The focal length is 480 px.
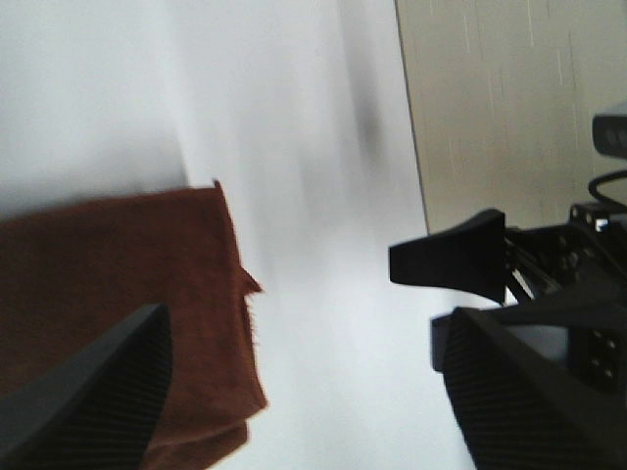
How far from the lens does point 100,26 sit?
9.63 inches

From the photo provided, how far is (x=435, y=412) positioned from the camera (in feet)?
1.596

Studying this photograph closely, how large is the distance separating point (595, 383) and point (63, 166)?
24.7 centimetres

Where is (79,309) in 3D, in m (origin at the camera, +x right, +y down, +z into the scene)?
(-0.106, 0.044, 0.223)

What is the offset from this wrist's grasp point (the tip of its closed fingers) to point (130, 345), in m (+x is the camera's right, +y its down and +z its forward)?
(-0.035, -0.006, -0.026)

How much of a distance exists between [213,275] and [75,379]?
0.187 m

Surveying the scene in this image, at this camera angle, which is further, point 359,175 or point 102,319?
point 359,175

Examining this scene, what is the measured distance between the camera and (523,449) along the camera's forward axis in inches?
3.34

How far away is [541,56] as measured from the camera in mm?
377

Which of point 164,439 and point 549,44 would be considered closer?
point 164,439

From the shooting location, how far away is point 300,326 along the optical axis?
0.345m

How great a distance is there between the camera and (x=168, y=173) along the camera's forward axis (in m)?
0.271

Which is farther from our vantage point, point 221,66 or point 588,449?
point 221,66

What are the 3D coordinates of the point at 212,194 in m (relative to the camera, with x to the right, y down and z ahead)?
(-0.056, -0.011, 0.272)

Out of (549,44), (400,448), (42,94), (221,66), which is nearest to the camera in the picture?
(42,94)

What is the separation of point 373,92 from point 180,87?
0.196 meters

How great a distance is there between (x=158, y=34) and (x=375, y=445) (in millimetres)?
351

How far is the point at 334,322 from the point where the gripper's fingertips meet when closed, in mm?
259

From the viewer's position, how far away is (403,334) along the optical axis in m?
0.445

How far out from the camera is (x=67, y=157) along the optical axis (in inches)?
9.10

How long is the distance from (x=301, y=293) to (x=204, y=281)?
0.099 meters

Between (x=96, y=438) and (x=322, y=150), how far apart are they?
30.4 centimetres

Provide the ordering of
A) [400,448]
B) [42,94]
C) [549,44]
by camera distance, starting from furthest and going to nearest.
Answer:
[400,448], [549,44], [42,94]

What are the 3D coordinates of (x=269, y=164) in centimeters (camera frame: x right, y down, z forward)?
(-2.8, -3.4, 32.8)

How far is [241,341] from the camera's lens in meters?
0.279

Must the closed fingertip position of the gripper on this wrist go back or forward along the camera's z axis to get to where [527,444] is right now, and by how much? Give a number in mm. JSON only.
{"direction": "back", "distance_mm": 37}

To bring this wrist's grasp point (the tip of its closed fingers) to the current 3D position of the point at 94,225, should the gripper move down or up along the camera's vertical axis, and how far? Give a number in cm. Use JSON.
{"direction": "up", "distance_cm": 2.6}
